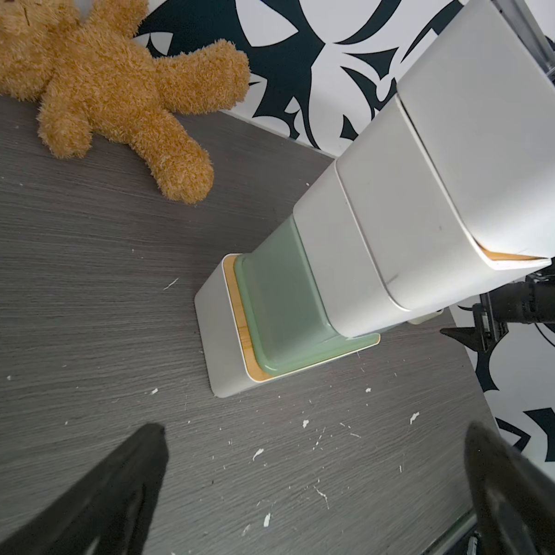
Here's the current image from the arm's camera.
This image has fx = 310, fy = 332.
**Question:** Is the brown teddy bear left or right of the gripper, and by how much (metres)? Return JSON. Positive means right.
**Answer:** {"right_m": -0.290}

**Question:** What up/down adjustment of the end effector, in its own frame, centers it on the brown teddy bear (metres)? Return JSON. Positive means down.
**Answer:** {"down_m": -0.130}

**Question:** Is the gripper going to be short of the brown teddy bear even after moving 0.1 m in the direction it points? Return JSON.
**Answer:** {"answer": true}

